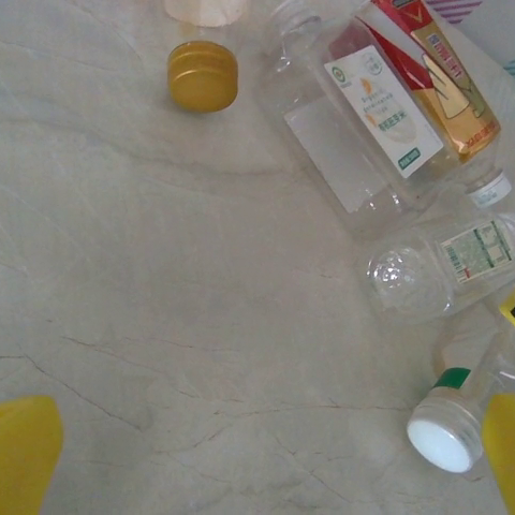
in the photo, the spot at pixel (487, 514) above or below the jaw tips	below
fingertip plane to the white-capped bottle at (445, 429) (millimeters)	97
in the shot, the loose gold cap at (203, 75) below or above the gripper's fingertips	above
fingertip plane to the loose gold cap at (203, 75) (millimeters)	176
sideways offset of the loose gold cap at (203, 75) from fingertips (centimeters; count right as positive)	-3.5
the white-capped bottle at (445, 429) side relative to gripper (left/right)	right
